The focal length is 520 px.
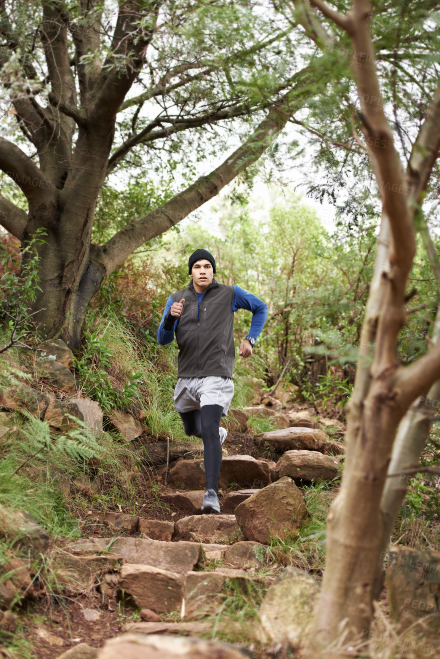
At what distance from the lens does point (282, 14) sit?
2.56 metres

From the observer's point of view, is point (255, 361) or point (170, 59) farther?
point (255, 361)

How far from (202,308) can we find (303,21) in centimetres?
285

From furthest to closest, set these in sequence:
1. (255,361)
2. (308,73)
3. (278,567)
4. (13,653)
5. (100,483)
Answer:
(255,361), (100,483), (278,567), (308,73), (13,653)

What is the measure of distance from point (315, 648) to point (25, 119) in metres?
5.83

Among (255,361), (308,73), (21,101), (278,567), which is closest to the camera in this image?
(308,73)

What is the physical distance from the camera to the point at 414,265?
493 cm

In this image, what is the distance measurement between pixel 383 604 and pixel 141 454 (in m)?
2.95

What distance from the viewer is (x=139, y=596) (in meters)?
2.83

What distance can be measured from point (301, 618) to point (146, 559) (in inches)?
51.0

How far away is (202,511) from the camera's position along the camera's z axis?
4035mm

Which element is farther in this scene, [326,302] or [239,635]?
[326,302]

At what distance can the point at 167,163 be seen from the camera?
25.6 feet

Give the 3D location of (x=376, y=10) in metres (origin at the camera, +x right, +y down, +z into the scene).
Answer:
(0.69, -1.41, 2.31)

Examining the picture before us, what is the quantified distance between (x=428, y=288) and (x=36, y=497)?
10.0ft

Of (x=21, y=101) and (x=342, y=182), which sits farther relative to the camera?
(x=21, y=101)

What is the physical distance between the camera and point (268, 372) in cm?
993

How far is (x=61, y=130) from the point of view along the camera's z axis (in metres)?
6.26

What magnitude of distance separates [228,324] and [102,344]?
1.54 metres

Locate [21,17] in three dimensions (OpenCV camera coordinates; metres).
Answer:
(-2.01, -3.16, 5.30)

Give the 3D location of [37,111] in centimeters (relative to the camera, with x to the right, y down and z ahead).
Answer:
(-197, -235, 565)

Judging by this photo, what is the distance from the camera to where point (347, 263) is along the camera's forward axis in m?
2.86

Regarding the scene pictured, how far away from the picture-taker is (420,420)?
2.13 m
